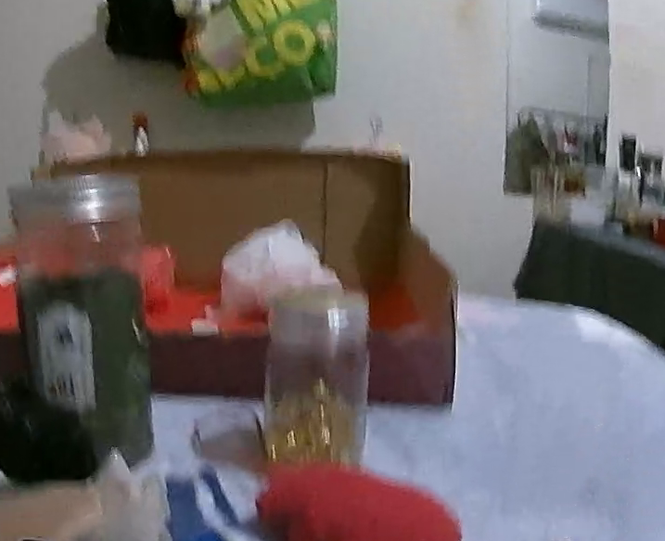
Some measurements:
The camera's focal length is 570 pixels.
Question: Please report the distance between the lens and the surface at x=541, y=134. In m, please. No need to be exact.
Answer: From the viewpoint of this photo, the surface at x=541, y=134 is 1.4 m away.

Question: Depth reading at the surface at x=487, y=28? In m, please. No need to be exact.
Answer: The camera sees the surface at x=487, y=28 at a depth of 1.4 m.

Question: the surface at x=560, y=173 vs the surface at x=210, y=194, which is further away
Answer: Comparing the surface at x=560, y=173 with the surface at x=210, y=194, the object at greater depth is the surface at x=560, y=173.

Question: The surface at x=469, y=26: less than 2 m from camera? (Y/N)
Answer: Y

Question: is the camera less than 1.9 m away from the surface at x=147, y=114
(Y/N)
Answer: Y

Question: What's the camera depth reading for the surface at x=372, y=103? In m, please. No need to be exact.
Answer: The surface at x=372, y=103 lies at roughly 1.4 m from the camera.

